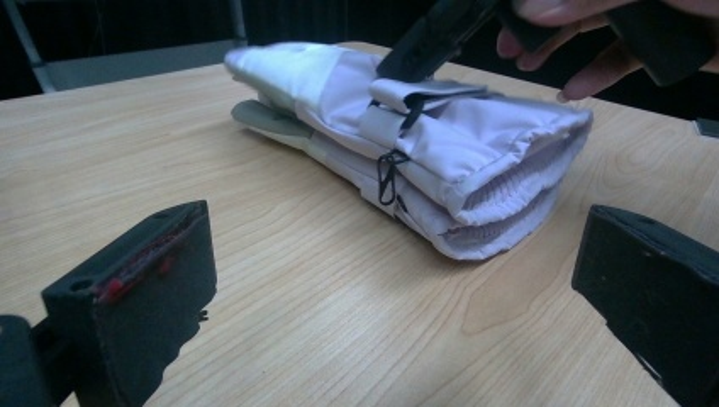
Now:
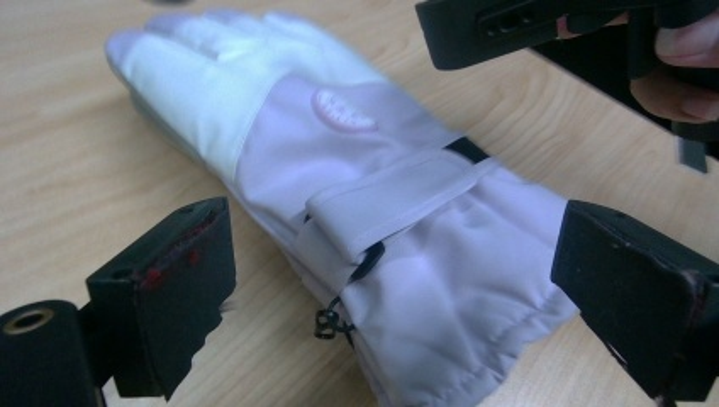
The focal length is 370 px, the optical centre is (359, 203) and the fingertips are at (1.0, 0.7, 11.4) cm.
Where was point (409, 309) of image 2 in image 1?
[444, 131]
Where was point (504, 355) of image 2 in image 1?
[519, 142]
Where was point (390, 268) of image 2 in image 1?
[430, 122]
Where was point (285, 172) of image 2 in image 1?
[355, 98]
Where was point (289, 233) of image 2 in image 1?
[354, 128]
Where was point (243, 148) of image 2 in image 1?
[325, 84]
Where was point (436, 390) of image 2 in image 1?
[471, 167]
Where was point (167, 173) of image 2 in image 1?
[259, 153]
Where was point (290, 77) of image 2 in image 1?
[354, 51]
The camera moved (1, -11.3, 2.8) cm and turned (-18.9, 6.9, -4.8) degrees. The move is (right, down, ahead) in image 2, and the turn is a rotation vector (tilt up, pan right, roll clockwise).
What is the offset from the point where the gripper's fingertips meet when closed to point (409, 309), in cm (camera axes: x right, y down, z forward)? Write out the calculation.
In image 1: (444, 131)
Lens distortion: small
Corrected for the turn = (444, 131) rotated by (18.9, -6.9, 4.8) degrees = (417, 0)
Disparity in y = 0 - 309 = -309 px
Pixels from centre = 0 - 203 = -203 px
Depth = (focal length * move down - pixels from centre * move ahead) / disparity = (370 * (-11.3) - (-203) * 2.8) / (-309) = (-4181 - (-568.4)) / (-309) = -3612.6 / (-309) = 11.7 cm
Right of the camera = (x - centre x) * depth / focal length = (409 - 359) * 11.7 / 370 = 1.6 cm
Down from the camera = (y - centre y) * depth / focal length = (309 - 203) * 11.7 / 370 = 3.4 cm
From the fingertips = (right, down, depth) - fingertips = (1.6, 3.4, 11.7) - (1.0, 0.7, 11.4) = (0.6, 2.7, 0.3) cm
Is that point where the fingertips would close? no
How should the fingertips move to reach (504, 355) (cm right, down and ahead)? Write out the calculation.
In image 1: (519, 142)
Lens distortion: small
Corrected for the turn = (519, 142) rotated by (18.9, -6.9, 4.8) degrees = (493, 24)
Disparity in y = 24 - 355 = -331 px
Pixels from centre = 24 - 203 = -179 px
Depth = (focal length * move down - pixels from centre * move ahead) / disparity = (370 * (-11.3) - (-179) * 2.8) / (-331) = (-4181 - (-501.2)) / (-331) = -3679.8 / (-331) = 11.1 cm
Right of the camera = (x - centre x) * depth / focal length = (504 - 359) * 11.1 / 370 = 4.3 cm
Down from the camera = (y - centre y) * depth / focal length = (355 - 203) * 11.1 / 370 = 4.6 cm
From the fingertips = (right, down, depth) - fingertips = (4.3, 4.6, 11.1) - (1.0, 0.7, 11.4) = (3.3, 3.9, -0.3) cm
Is that point where the fingertips would close? no
